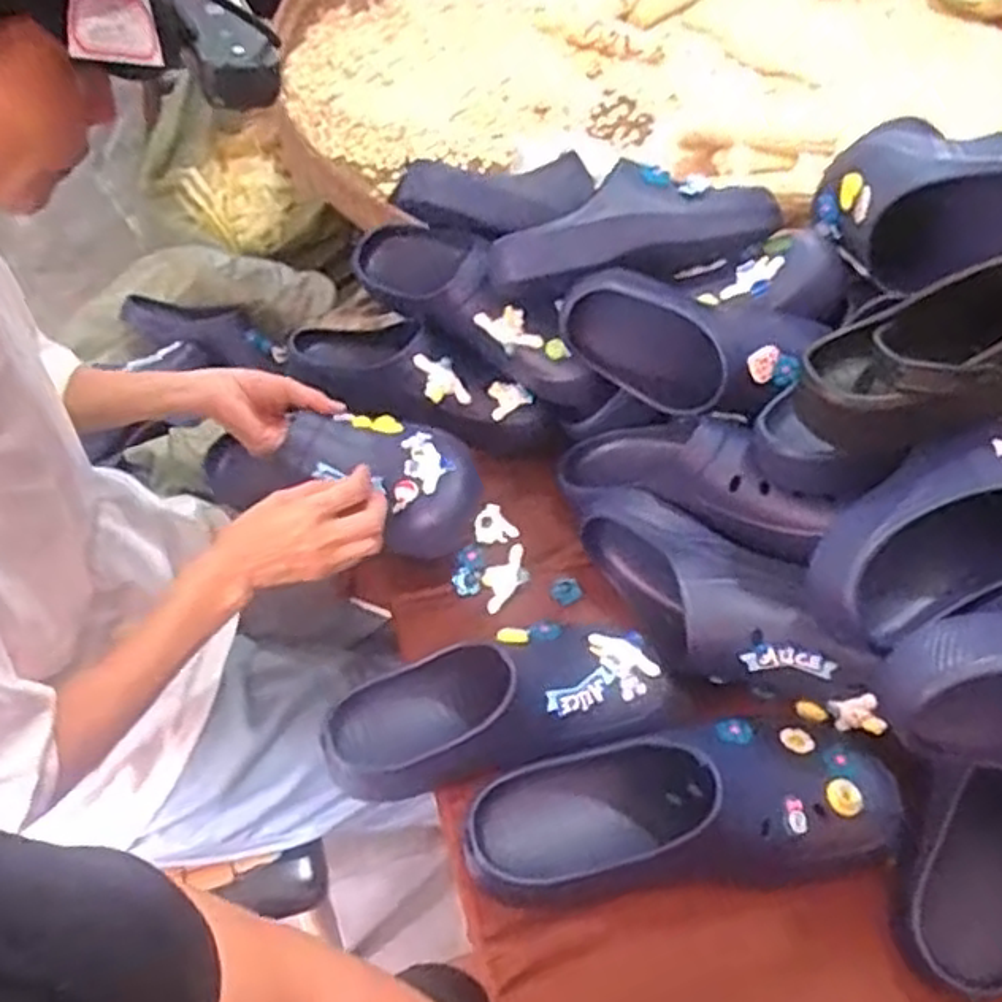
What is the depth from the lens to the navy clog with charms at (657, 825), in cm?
63.8
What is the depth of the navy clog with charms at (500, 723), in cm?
68.4
